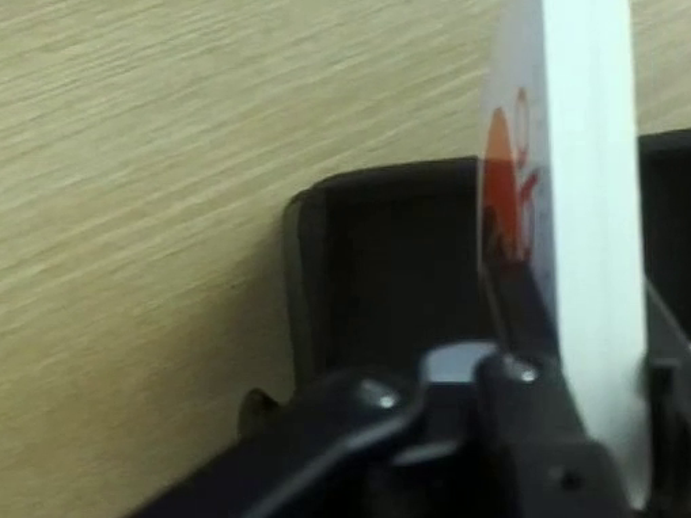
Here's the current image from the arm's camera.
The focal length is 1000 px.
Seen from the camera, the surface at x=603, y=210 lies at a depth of 14 centimetres.
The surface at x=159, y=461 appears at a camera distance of 32 centimetres.
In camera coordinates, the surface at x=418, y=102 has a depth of 33 centimetres.
